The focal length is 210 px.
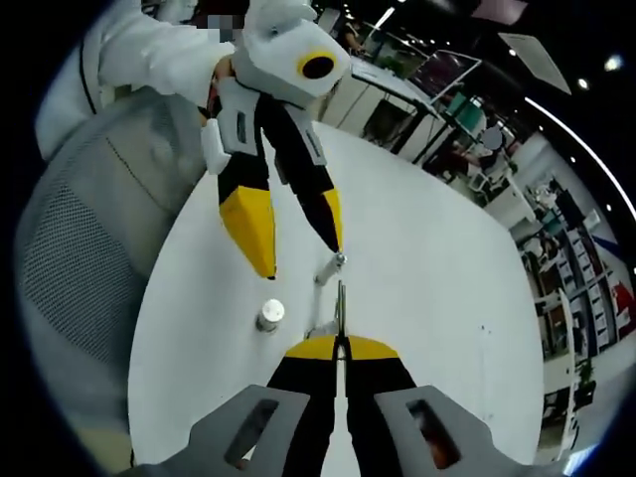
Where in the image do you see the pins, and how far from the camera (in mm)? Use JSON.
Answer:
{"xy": [267, 316], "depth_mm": 158}

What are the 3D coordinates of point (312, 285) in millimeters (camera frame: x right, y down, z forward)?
(-23, 53, 260)

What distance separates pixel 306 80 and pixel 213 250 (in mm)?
211

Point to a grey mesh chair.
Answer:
[79,248]

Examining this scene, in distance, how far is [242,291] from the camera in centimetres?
22.1

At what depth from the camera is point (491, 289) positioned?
43.5 centimetres

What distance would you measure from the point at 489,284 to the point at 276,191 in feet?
1.826

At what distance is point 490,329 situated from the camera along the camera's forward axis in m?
0.356

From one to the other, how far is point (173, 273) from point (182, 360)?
10.0cm

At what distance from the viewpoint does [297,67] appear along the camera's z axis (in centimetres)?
10.0

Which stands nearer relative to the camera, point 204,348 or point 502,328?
point 204,348

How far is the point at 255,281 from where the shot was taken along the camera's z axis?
0.769 feet

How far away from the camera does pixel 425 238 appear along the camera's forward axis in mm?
408

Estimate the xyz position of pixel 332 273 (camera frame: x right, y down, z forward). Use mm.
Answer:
(1, 34, 236)

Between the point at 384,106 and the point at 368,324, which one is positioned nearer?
the point at 368,324

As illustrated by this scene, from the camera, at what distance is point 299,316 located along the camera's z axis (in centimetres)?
23.3

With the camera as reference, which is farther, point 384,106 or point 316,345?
point 384,106

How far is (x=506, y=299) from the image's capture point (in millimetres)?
454

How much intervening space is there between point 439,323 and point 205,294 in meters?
0.351
